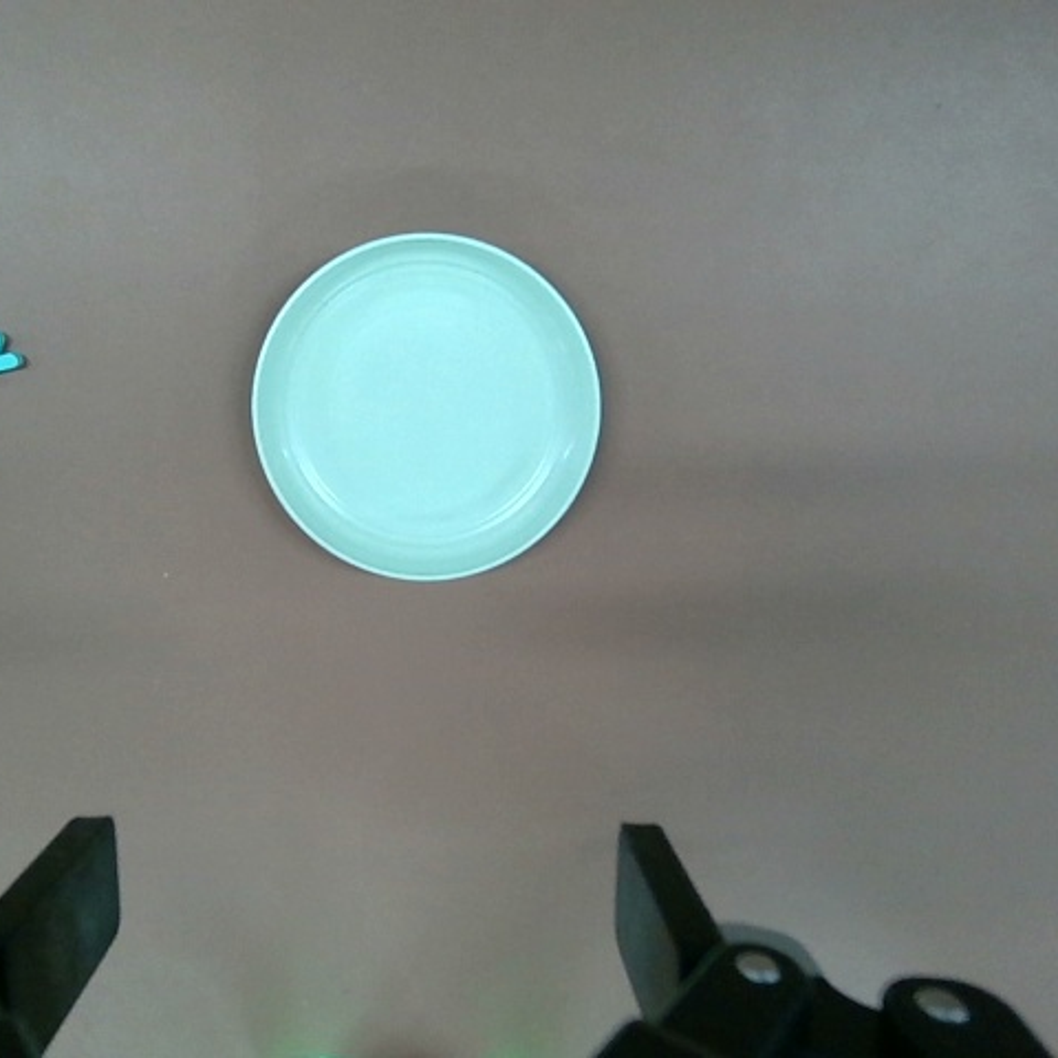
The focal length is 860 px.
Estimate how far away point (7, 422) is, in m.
0.508
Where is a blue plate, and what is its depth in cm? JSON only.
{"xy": [428, 395], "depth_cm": 50.1}
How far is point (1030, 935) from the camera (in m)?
0.620
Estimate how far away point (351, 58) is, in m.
0.455
